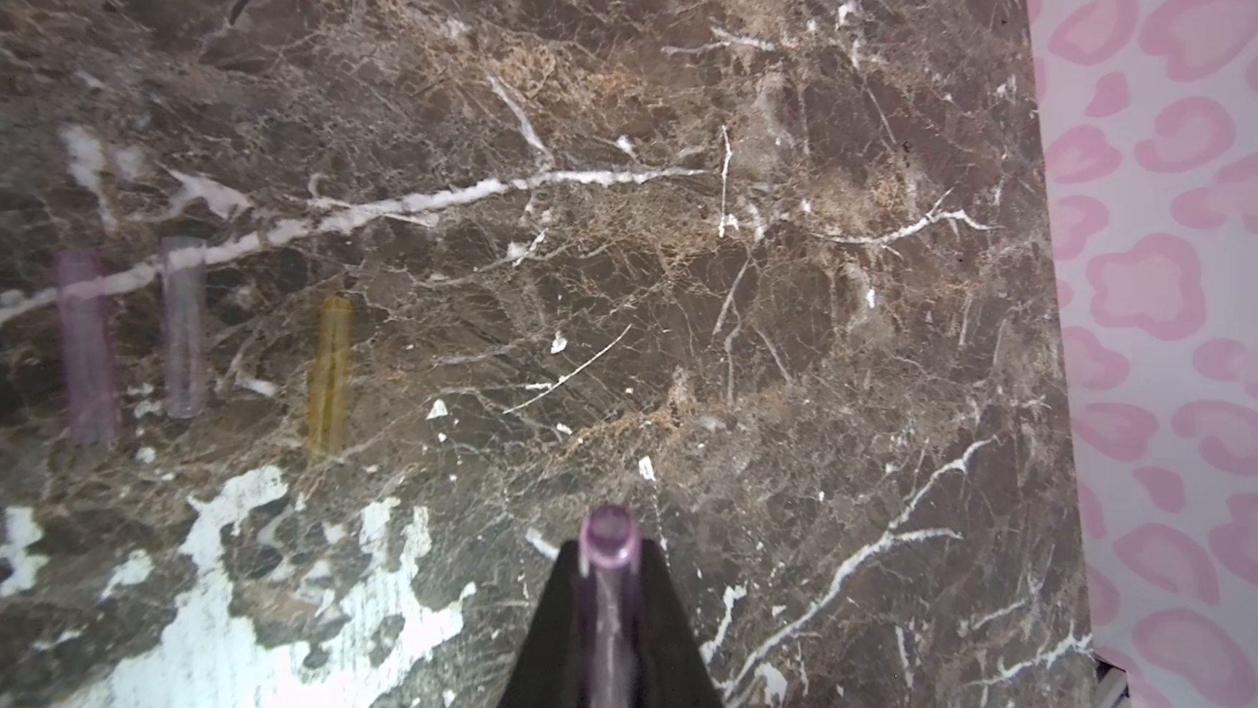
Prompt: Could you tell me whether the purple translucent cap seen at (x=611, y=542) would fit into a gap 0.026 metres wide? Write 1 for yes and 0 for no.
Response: 1

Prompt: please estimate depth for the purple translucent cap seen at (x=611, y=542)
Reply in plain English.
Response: Along the camera's viewing axis, the purple translucent cap seen at (x=611, y=542) is 8.6 centimetres out.

